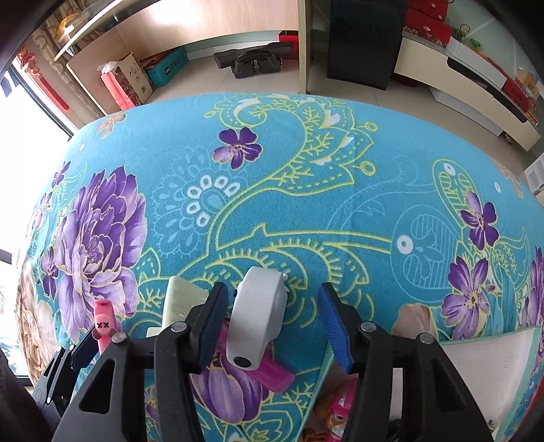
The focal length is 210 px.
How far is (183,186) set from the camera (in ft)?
0.55

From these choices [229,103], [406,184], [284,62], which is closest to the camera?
[406,184]

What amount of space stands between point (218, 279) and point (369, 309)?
4.32 inches

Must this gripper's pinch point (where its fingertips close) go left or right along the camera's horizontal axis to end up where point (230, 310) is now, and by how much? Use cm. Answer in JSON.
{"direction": "left", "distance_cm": 3.0}

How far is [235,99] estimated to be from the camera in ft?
0.64

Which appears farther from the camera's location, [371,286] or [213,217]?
[213,217]

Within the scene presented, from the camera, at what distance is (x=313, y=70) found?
2.784ft

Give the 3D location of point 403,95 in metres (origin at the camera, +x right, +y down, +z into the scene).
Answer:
(0.705, -0.736, 0.756)

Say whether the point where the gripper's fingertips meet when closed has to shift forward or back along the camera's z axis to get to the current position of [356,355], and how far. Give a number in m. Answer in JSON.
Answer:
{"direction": "back", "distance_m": 0.065}

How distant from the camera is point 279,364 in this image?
0.12 m

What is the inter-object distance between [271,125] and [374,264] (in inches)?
5.74

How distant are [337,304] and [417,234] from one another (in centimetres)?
9.8

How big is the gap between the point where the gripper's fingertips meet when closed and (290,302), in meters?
0.02

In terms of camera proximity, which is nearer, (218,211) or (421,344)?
(421,344)

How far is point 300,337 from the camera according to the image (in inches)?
5.07

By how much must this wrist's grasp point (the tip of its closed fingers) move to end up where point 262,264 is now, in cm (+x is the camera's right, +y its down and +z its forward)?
(-0.7, -1.6, 1.5)

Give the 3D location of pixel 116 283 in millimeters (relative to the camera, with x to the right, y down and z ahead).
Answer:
(-146, 46, 153)

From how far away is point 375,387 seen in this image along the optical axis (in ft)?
0.14

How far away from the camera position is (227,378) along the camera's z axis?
12.5 cm

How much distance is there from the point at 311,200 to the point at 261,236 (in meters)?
0.04

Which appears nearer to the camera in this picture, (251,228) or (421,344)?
(421,344)

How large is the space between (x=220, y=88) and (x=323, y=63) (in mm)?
601

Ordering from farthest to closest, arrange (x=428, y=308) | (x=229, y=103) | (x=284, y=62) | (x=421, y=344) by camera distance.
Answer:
1. (x=284, y=62)
2. (x=229, y=103)
3. (x=428, y=308)
4. (x=421, y=344)

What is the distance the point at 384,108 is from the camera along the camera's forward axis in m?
0.18

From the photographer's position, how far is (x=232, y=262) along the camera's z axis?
146mm

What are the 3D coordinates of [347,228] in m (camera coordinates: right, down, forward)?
(0.054, -0.004, 0.142)

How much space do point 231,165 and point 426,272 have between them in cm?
18.0
